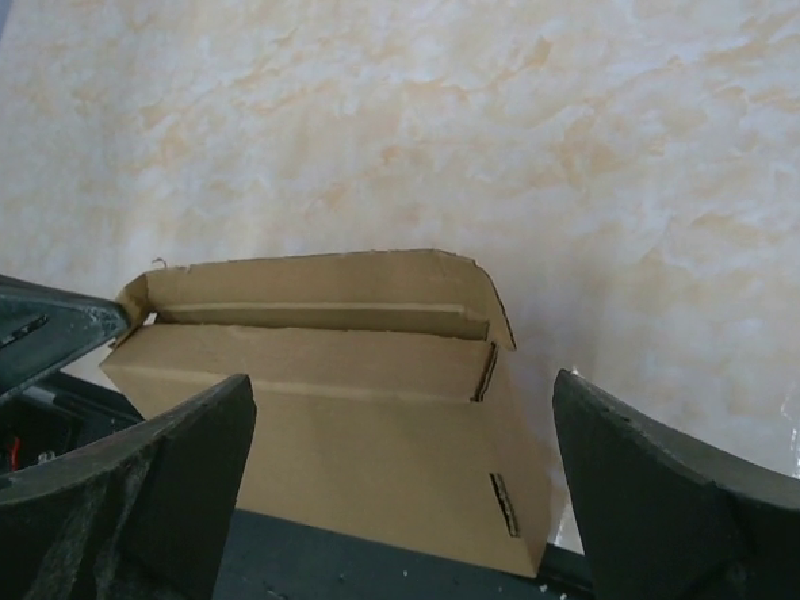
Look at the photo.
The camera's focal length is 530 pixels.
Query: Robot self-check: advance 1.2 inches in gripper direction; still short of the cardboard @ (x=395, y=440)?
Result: no
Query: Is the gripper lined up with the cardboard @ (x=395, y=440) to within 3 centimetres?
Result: no
